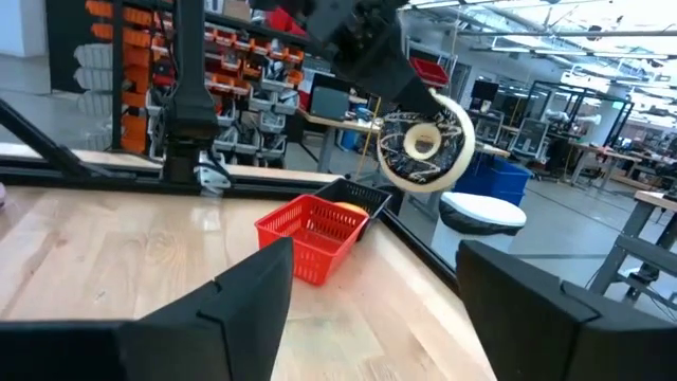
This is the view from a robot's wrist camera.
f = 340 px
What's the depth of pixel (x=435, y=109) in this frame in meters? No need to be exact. 0.3 m
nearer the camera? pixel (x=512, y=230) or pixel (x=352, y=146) pixel (x=512, y=230)
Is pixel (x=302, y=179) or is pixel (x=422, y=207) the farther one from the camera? pixel (x=422, y=207)
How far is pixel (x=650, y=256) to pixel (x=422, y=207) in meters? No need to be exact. 1.7 m
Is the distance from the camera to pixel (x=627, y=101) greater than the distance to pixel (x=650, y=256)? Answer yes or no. yes
